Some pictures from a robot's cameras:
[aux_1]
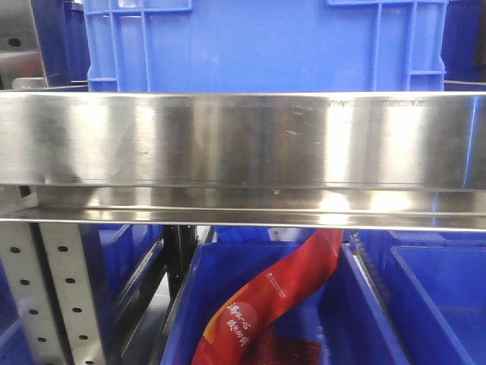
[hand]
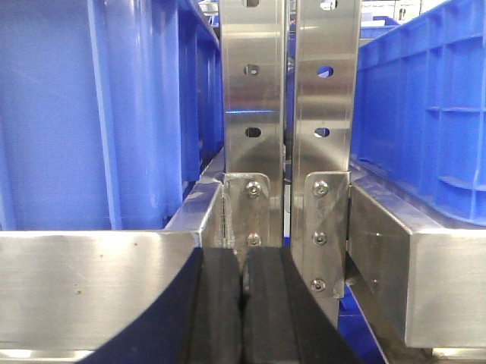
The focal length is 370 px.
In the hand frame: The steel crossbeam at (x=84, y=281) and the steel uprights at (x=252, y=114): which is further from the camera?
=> The steel uprights.
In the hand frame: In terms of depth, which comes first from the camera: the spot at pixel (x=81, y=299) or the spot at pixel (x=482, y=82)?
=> The spot at pixel (x=81, y=299).
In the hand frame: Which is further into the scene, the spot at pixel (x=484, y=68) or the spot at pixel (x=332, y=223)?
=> The spot at pixel (x=332, y=223).
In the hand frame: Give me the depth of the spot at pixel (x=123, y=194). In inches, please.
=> 9.8 inches.
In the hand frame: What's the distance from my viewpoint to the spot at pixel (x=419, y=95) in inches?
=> 12.9 inches.
